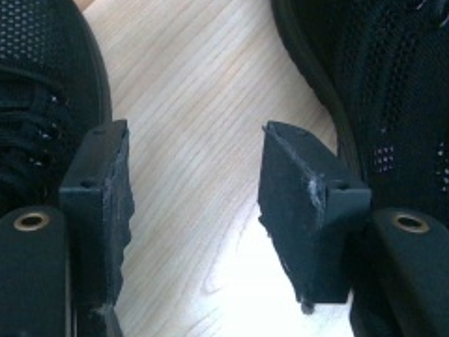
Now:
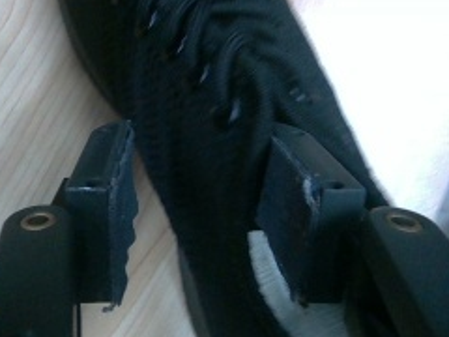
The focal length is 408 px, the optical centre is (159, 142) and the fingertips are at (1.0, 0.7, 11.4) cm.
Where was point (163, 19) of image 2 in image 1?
out of view
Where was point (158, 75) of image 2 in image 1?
[392, 24]
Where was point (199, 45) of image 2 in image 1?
[447, 1]
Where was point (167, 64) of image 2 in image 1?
[404, 16]
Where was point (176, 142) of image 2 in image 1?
[404, 69]
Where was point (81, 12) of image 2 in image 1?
out of view
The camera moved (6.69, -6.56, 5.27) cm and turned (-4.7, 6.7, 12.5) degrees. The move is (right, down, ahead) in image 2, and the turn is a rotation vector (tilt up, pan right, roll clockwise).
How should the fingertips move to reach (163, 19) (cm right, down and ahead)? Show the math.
In image 1: out of view, so can't triangulate
Depth ≈ 13.1 cm
Right of the camera = (x - centre x) × depth / focal length = (163 - 159) × 13.1 / 408 = 0.1 cm
Down from the camera = (y - centre y) × depth / focal length = (19 - 142) × 13.1 / 408 = -3.9 cm
Offset = (right, down, depth) - fingertips = (0.1, -3.9, 13.1) - (1.0, 0.7, 11.4) = (-0.9, -4.6, 1.7) cm
Between the fingers? no
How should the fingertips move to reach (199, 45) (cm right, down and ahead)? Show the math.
In image 1: (447, 1)
Lens distortion: small
With the camera's turn undone = (447, 1) rotated by (4.7, -6.7, -12.5) degrees = (351, -79)
Parallax in x = 351 - 199 = 152 px
Pixels from centre = 351 - 159 = 192 px
Depth = (focal length × move right - pixels from centre × move ahead) / parallax = (408 × 6.69 - 192 × 5.27) / 152 = (2729.52 - 1011.84) / 152 = 1717.68 / 152 = 11.3 cm
Right of the camera = (x - centre x) × depth / focal length = (199 - 159) × 11.3 / 408 = 1.1 cm
Down from the camera = (y - centre y) × depth / focal length = (45 - 142) × 11.3 / 408 = -2.7 cm
Offset = (right, down, depth) - fingertips = (1.1, -2.7, 11.3) - (1.0, 0.7, 11.4) = (0.1, -3.4, -0.1) cm
Between the fingers? no
